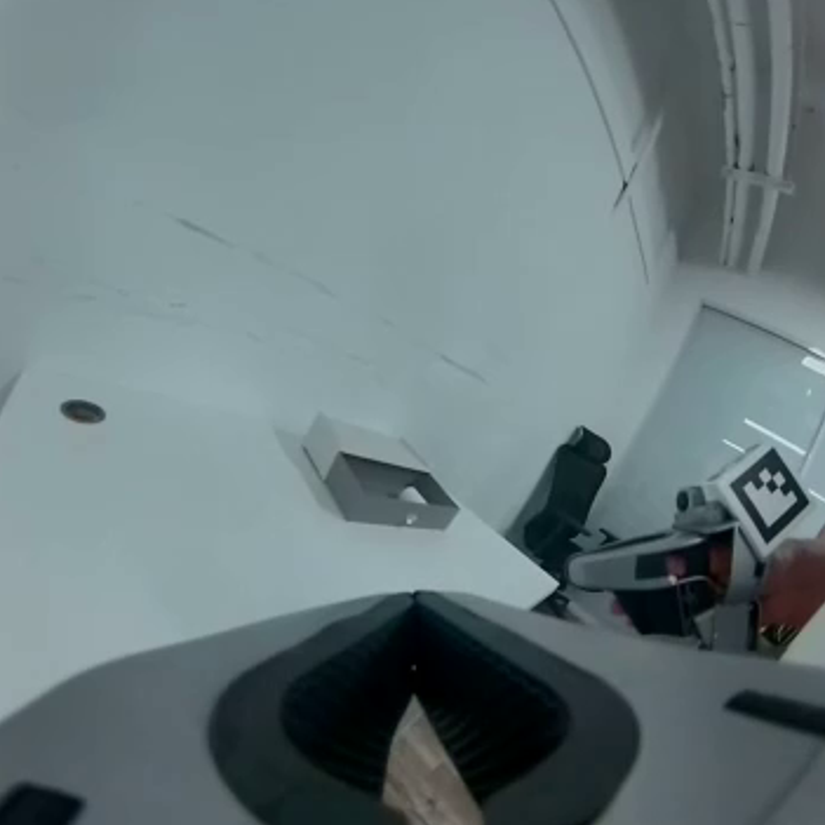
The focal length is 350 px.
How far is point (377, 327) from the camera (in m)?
0.749
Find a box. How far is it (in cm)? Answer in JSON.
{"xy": [377, 483], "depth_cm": 66.3}
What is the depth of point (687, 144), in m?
1.222
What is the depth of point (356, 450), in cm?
61.5
